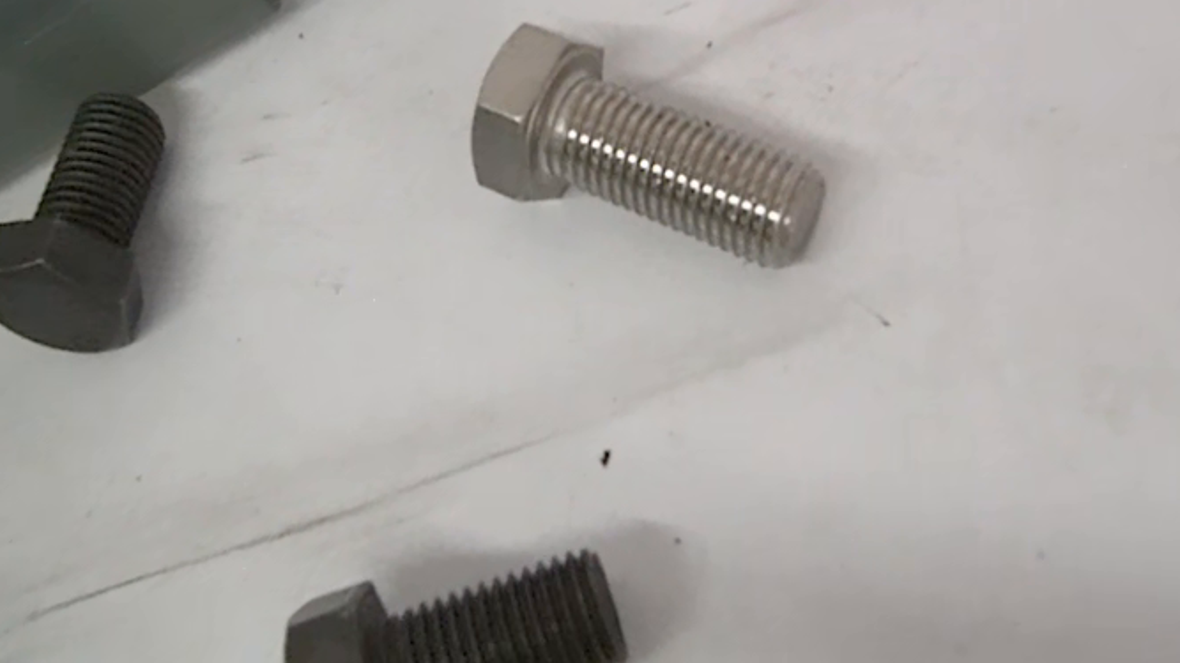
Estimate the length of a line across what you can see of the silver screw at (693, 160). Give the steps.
True size: about 5.0 cm
Opposite edges: (480, 100), (824, 198)
Size in pixels = sqrt((824 - 480)^2 + (198 - 100)^2) = 358 px
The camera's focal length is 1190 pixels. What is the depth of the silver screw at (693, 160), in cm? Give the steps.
Distance from the camera = focal length * true size / size in pixels = 1190 * 5.0 / 358 = 16.6 cm
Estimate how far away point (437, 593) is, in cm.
16.8
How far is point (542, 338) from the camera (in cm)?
18.1
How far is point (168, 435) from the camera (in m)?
0.194
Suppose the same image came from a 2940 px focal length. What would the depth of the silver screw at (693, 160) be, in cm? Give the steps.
Distance from the camera = focal length * true size / size in pixels = 2940 * 5.0 / 358 = 41.1 cm
